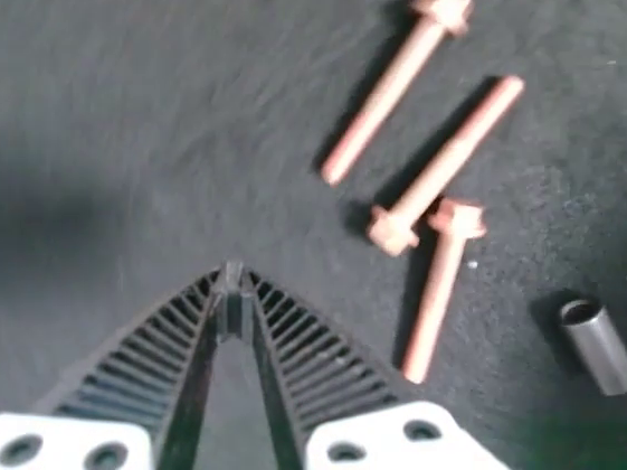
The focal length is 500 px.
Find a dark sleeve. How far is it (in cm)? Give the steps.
Position in the image: (596, 345)
Edges: (578, 357), (619, 335)
Span in the image = √((619 - 578)² + (357 - 335)²) = 47 px
Real span ≈ 1.8 cm
Depth = focal length · real span / span in the image = 500 · 1.8 / 47 = 19.1 cm
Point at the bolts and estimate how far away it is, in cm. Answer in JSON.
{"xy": [396, 84], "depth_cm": 17.6}
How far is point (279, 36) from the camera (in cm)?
18.0
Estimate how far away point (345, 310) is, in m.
0.200
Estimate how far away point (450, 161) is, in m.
0.177
